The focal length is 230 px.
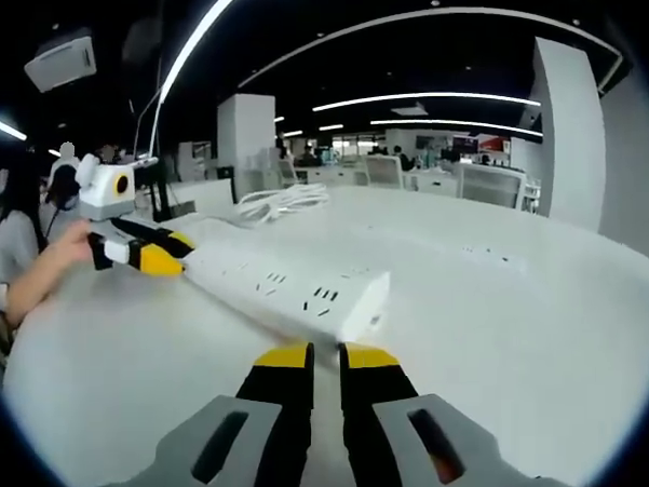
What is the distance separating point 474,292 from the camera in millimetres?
187

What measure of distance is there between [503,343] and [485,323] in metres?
0.027

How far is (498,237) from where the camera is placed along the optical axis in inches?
12.93

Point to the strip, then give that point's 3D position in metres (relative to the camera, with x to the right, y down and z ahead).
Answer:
[291, 285], at (-0.026, 0.032, 0.172)

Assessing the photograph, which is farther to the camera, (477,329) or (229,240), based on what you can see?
(229,240)

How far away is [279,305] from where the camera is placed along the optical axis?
6.28 inches

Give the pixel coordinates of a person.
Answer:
(15, 241)

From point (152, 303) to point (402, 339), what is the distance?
24.2 cm

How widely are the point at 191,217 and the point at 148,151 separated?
0.266 m

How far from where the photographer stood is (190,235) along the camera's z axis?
395 mm

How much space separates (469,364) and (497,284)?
0.405 ft

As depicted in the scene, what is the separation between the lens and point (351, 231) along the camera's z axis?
0.369 metres

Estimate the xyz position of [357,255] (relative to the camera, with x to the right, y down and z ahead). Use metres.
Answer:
(0.041, 0.015, 0.282)

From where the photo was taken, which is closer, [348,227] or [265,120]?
[348,227]

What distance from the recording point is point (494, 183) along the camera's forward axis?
1027mm

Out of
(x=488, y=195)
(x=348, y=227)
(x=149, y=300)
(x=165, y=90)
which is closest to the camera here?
(x=149, y=300)

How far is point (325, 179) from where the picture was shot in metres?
2.799

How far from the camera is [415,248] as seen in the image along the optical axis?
0.293m

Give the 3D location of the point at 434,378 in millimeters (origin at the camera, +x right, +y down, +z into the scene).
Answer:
(68, 84, 113)
